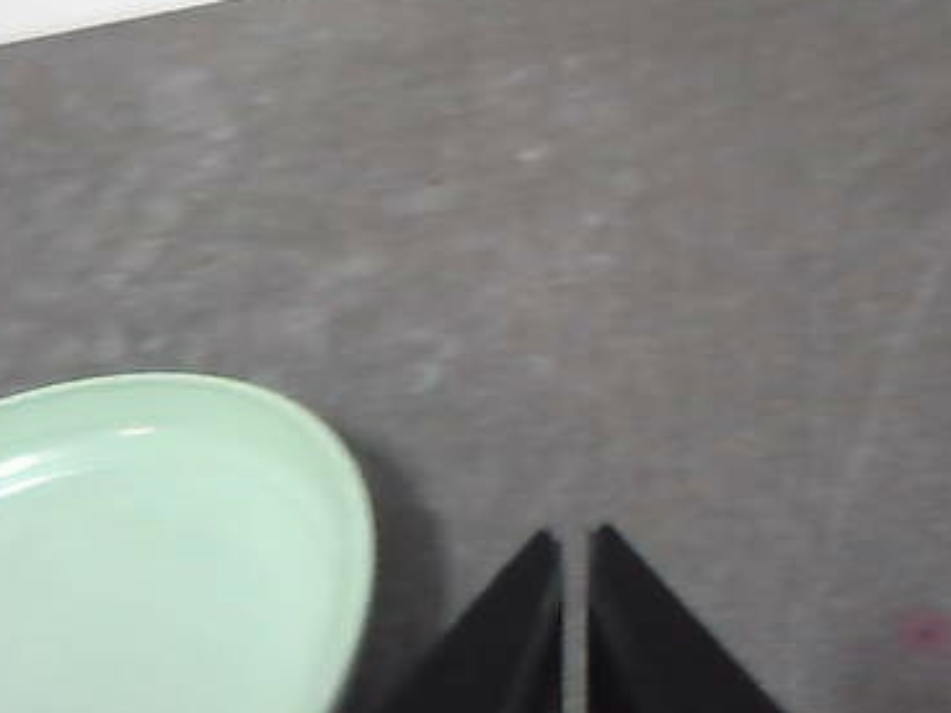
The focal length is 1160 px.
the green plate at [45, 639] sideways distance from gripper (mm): 131 to the left
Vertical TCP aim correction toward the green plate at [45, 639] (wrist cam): down
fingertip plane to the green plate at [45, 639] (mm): 137
